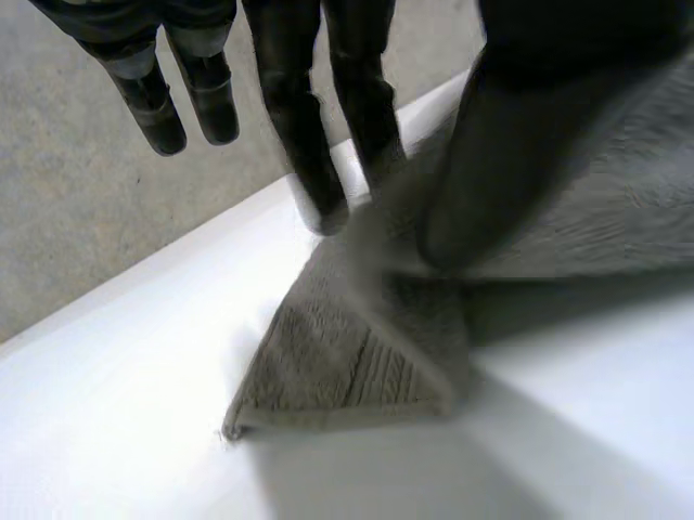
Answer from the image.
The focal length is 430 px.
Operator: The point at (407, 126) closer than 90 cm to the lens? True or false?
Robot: true
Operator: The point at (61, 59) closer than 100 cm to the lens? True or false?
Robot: true
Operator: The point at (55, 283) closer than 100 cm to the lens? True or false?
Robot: true
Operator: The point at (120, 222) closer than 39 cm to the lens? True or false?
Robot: false
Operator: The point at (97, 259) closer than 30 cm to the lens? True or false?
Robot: false
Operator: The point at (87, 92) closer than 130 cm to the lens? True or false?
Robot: true
